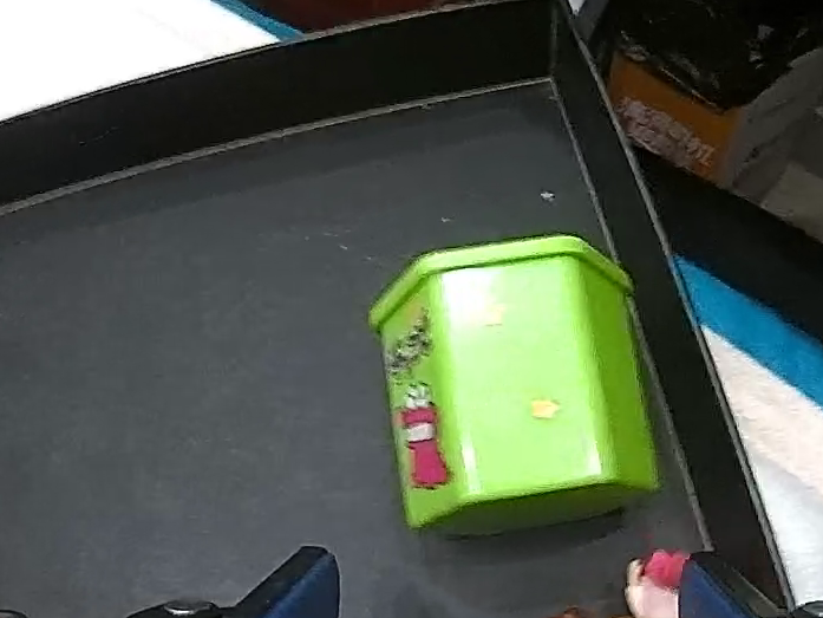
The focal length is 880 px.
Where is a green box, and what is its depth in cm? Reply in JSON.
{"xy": [514, 371], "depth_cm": 15.9}
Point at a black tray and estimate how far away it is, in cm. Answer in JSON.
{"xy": [60, 366], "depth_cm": 20.9}
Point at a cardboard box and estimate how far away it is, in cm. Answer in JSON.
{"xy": [736, 148], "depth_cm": 59.1}
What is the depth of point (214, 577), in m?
0.188
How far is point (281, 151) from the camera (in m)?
0.234
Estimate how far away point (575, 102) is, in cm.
22.9
